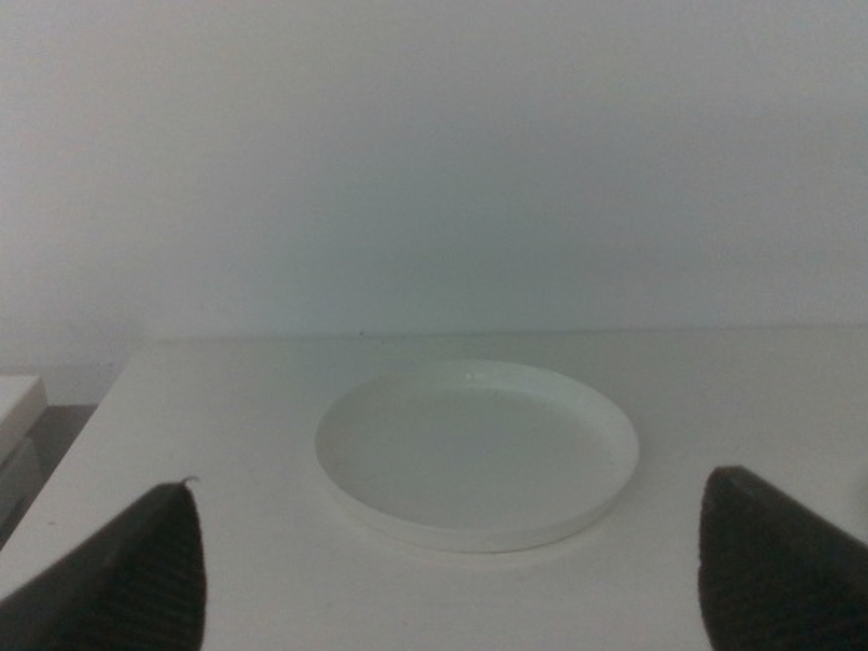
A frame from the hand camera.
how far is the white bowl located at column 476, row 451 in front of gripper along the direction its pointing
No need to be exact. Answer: 319 mm
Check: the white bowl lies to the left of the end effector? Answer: no
